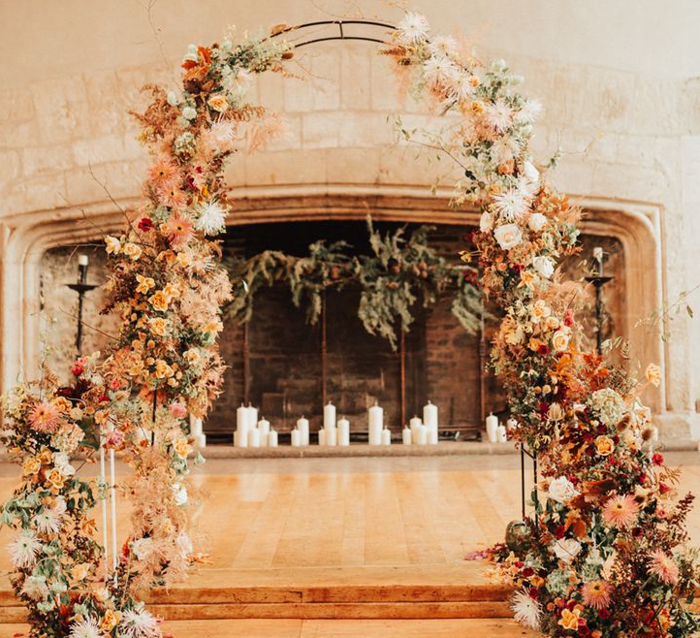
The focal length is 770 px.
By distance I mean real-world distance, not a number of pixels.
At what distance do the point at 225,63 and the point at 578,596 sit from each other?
2530 mm

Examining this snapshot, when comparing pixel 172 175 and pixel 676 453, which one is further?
pixel 676 453

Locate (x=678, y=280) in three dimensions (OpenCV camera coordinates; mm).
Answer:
(2626, -306, 6167)

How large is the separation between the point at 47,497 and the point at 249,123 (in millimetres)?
1787

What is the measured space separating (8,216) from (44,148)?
63 centimetres

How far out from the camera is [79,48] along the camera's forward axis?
19.9ft

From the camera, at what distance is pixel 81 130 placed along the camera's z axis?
6.11m

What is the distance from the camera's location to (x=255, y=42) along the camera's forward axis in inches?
131

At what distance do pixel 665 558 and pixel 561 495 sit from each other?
38cm

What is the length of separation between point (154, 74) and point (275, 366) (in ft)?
8.88

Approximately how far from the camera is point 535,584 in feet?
8.93

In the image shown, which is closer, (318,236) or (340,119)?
(340,119)

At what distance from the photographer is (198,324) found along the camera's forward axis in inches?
127

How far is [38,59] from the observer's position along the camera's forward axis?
20.2 feet

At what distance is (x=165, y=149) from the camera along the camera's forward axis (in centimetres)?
330

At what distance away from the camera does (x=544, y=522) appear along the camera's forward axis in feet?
9.18

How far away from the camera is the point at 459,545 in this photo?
143 inches

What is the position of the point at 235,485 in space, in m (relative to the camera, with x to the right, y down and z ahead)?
(-0.78, 1.12, 5.17)

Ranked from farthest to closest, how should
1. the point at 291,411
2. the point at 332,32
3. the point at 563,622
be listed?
the point at 291,411, the point at 332,32, the point at 563,622

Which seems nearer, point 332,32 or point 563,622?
point 563,622

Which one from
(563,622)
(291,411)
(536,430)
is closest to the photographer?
(563,622)

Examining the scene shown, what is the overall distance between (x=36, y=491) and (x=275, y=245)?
4.52m

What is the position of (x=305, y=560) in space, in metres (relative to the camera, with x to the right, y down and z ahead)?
(-0.20, 1.08, 3.41)
